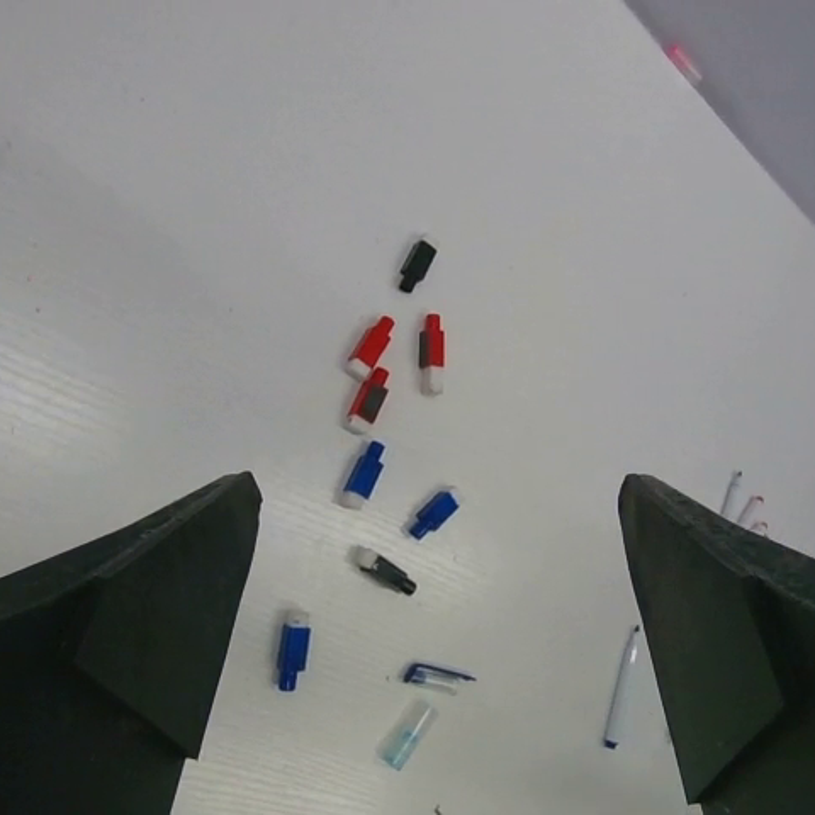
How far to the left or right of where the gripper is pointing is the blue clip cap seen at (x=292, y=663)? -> left by 8.4 cm
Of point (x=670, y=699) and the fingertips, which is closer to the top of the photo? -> the fingertips
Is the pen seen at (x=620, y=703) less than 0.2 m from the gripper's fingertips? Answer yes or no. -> no
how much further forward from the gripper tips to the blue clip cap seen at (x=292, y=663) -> 3.6 cm
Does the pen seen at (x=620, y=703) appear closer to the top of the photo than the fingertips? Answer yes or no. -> no
